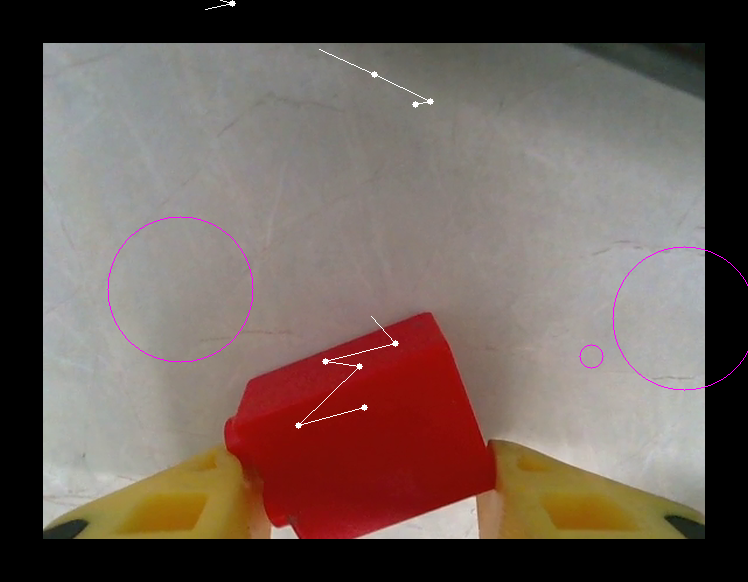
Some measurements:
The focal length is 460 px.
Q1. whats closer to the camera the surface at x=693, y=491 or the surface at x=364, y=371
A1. The surface at x=364, y=371.

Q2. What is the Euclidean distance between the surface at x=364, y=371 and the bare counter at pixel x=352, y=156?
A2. 0.037 metres.

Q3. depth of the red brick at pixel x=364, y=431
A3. 0.075 metres.

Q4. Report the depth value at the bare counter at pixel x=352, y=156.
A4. 0.079 metres.

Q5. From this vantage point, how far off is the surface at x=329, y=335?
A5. 0.088 metres.

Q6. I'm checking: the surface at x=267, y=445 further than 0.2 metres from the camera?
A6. No.

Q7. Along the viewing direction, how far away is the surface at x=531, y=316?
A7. 0.091 metres.

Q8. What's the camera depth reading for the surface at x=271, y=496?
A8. 0.071 metres.

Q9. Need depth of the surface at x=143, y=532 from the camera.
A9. 0.060 metres.

